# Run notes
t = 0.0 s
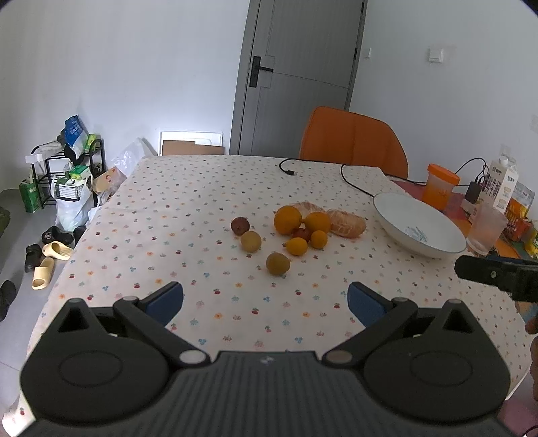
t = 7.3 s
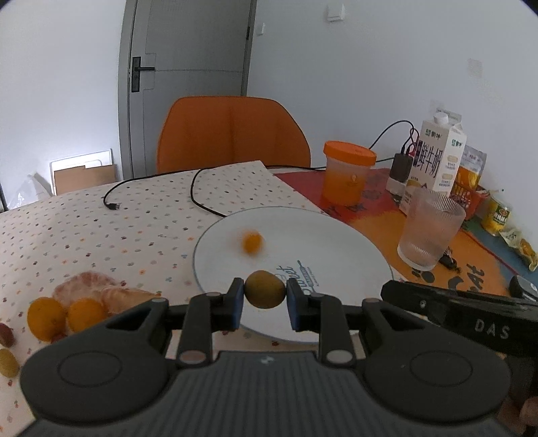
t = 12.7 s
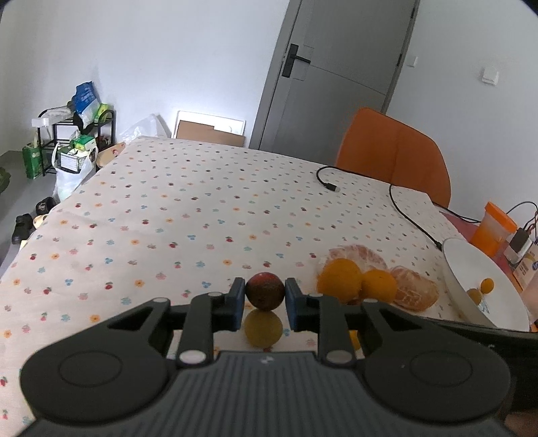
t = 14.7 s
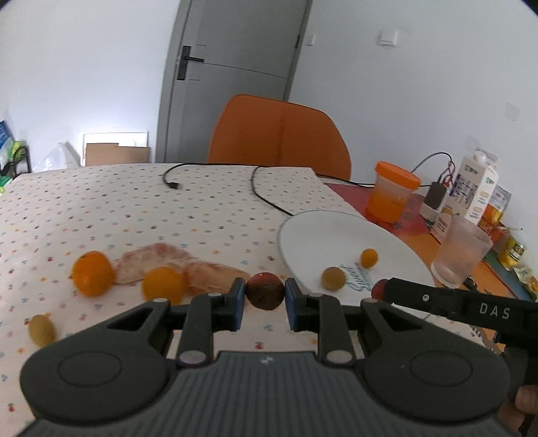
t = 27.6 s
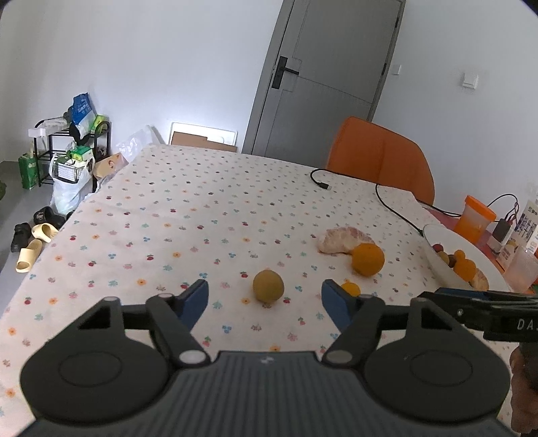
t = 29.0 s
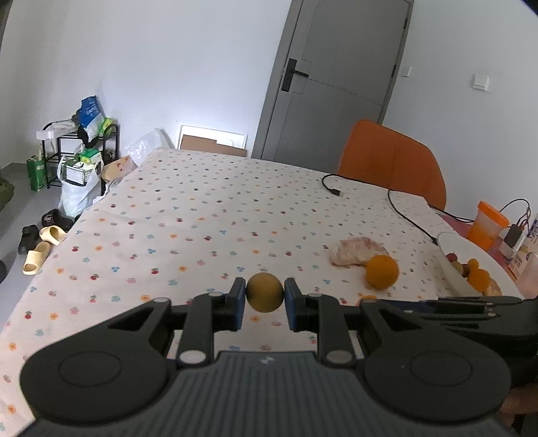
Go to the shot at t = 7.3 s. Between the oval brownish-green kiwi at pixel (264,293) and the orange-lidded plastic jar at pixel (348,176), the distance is 34.8 cm.
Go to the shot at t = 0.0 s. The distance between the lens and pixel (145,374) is 4.8 cm.
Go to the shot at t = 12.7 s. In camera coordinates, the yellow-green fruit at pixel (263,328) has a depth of 14.8 cm.
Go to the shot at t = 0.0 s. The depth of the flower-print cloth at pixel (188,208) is 38.7 cm.
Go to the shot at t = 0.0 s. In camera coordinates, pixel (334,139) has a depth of 85.6 cm.
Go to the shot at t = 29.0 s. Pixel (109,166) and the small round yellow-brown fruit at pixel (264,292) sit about 164.8 cm from each other.
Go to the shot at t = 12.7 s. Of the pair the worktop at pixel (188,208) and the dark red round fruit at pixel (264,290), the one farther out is the worktop.
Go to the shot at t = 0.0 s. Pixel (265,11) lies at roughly 124.7 cm from the camera.
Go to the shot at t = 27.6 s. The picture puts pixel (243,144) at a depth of 167.7 cm.
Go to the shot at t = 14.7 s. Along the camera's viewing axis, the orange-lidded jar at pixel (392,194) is 44.9 cm out.
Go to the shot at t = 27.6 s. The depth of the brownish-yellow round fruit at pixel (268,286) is 19.9 cm.
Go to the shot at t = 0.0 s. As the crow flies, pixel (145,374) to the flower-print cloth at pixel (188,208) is 35.9 cm.
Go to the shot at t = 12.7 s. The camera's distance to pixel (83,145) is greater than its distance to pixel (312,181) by 69.8 cm.
